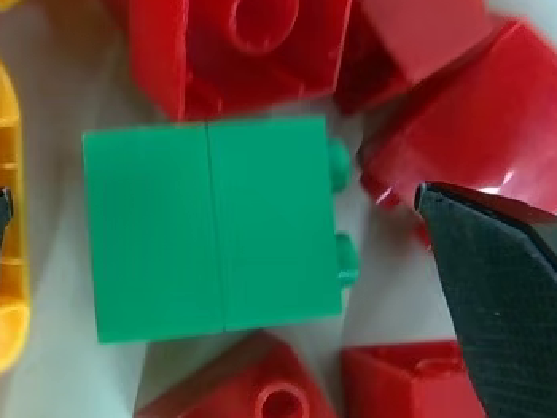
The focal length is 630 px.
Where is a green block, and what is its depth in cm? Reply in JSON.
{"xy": [212, 216], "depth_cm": 10.4}
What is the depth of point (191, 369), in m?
0.13
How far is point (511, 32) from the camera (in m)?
0.11
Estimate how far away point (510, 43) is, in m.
0.11
